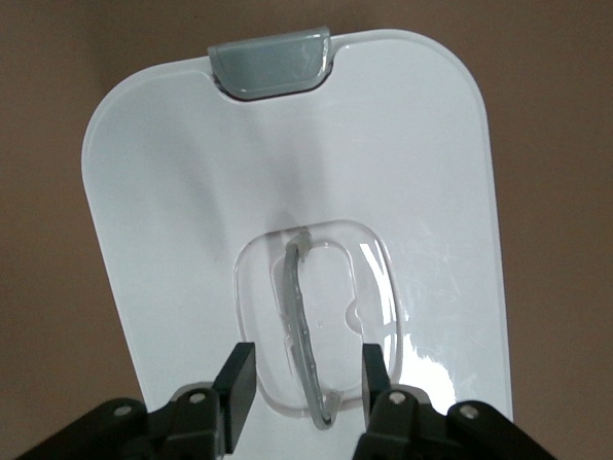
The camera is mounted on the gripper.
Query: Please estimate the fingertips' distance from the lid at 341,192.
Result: 0.108 m.
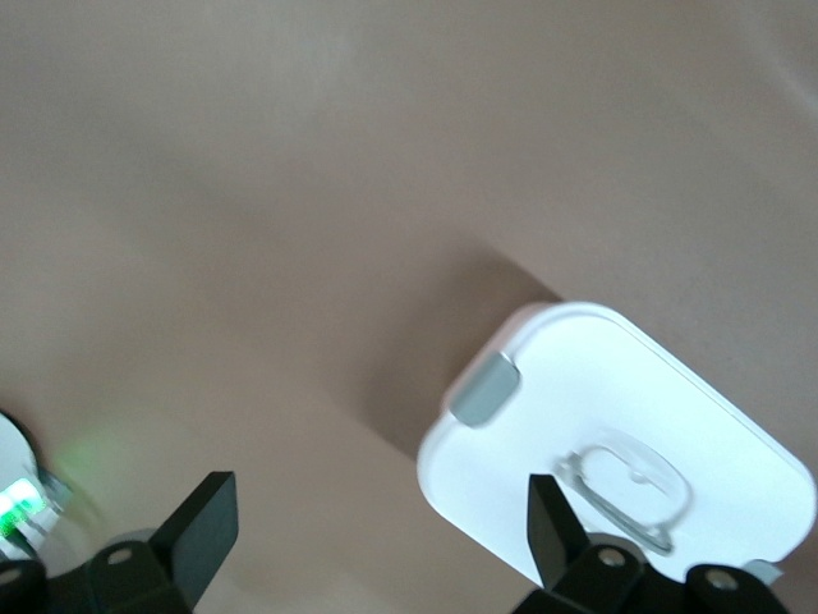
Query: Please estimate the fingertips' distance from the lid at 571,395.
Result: 0.292 m.
